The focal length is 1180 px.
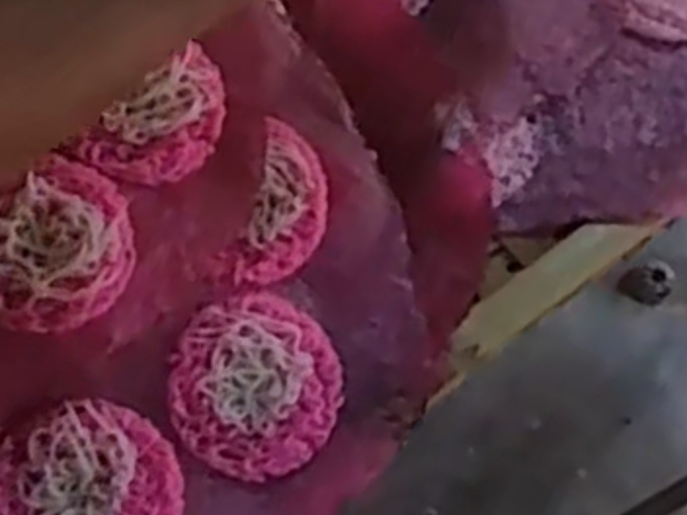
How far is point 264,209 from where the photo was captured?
54.2cm

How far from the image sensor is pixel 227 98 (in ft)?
1.806

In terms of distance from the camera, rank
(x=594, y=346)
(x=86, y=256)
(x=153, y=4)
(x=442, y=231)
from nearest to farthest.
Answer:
(x=153, y=4) → (x=86, y=256) → (x=442, y=231) → (x=594, y=346)

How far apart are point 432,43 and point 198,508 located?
255 mm

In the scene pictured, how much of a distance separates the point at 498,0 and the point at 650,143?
10.4 cm

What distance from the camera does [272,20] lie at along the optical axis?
570mm

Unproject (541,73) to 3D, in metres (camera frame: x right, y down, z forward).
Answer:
(0.097, -0.091, 0.594)

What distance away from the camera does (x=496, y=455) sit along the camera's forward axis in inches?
57.88

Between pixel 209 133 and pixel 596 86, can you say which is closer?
pixel 209 133

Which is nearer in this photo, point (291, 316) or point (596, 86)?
point (291, 316)

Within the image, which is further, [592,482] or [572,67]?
[592,482]

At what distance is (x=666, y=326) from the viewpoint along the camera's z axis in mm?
1573

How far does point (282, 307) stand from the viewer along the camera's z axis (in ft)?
1.753

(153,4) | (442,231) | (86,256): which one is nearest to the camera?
(153,4)

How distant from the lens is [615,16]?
61.5 centimetres

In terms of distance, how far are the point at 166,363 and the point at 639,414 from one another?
115.5cm

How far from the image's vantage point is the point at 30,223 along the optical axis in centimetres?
49.2

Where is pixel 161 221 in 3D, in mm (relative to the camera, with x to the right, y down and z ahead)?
(-80, -16, 517)

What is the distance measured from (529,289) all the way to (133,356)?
0.188 meters

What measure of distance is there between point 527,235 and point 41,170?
232mm

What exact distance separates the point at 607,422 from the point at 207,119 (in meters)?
1.086

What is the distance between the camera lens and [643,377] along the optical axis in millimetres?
1567

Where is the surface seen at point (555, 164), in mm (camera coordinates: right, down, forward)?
(103, -45, 588)
